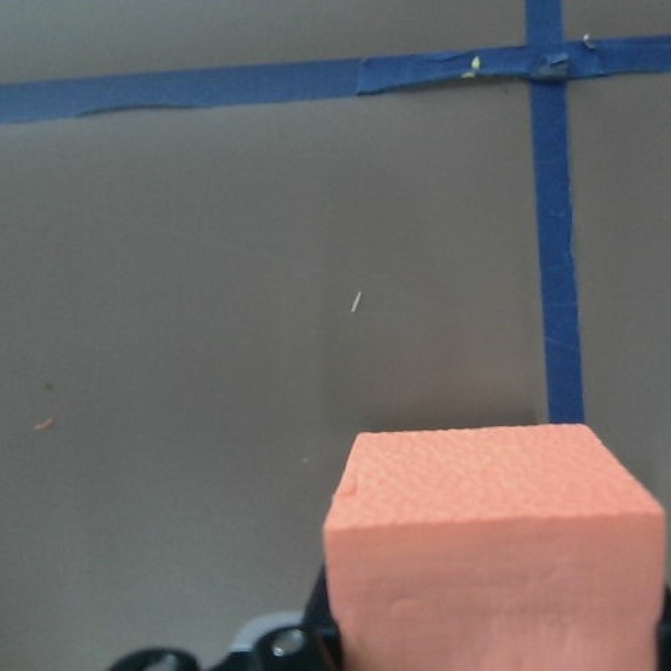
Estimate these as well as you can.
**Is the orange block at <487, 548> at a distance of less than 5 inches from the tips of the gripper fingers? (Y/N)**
Y.

